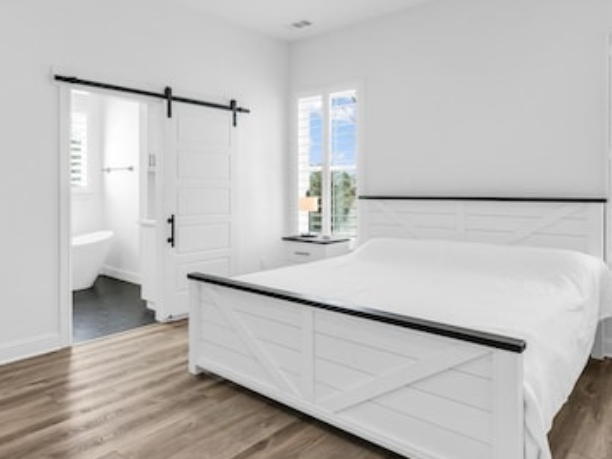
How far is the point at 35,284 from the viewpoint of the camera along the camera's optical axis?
354 centimetres

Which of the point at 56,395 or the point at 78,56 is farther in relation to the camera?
the point at 78,56

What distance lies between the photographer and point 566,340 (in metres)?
2.43

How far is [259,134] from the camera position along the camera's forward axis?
525cm

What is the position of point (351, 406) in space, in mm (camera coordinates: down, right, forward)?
(829, 210, 2457)

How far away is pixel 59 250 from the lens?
11.9 feet

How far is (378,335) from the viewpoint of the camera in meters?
2.32

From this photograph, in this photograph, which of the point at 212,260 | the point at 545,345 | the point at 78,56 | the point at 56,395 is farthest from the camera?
the point at 212,260

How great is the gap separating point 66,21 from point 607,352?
4616 mm

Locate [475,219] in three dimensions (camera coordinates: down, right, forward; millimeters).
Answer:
(-102, 1367, 4057)

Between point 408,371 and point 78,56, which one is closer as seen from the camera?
point 408,371

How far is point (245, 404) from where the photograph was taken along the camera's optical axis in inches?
113

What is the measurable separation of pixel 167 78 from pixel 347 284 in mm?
2568

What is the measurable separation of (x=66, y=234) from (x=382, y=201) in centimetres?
270

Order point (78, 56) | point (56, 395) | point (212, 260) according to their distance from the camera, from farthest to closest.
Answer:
point (212, 260), point (78, 56), point (56, 395)

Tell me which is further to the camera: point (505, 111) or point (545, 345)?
point (505, 111)

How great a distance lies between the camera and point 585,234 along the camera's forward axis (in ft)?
11.9

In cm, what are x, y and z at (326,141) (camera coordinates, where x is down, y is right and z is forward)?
(-96, 22, 522)

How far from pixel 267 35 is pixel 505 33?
2.46 meters

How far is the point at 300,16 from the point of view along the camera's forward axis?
15.3 ft

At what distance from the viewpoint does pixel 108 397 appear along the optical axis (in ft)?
9.63

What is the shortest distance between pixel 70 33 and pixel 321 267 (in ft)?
8.45

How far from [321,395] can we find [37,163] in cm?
254
